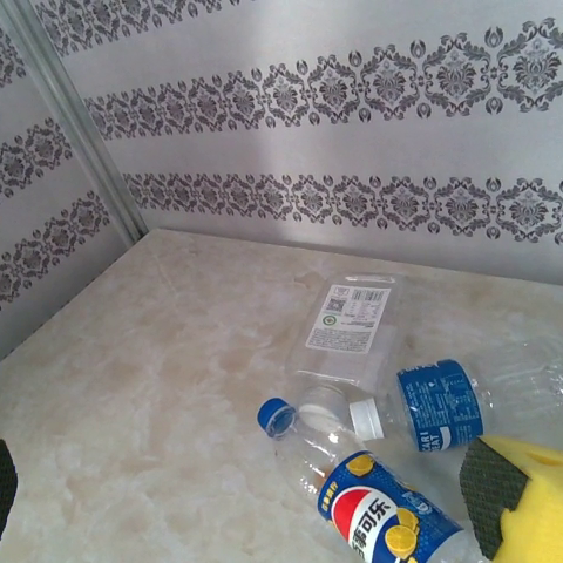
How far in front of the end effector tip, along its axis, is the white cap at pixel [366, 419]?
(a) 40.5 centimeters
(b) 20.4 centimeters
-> b
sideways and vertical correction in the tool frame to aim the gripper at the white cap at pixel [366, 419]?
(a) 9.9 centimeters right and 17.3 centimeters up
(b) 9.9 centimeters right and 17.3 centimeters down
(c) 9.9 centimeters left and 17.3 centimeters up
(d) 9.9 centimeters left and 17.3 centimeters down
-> b
